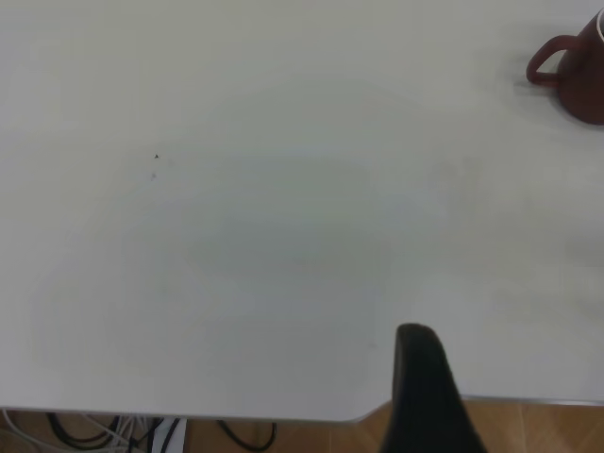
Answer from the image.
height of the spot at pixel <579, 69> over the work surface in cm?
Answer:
5.0cm.
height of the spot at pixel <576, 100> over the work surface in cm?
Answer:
1.9cm.
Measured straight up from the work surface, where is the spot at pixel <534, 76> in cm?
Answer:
1.7cm.
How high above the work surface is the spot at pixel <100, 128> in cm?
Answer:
0.0cm.
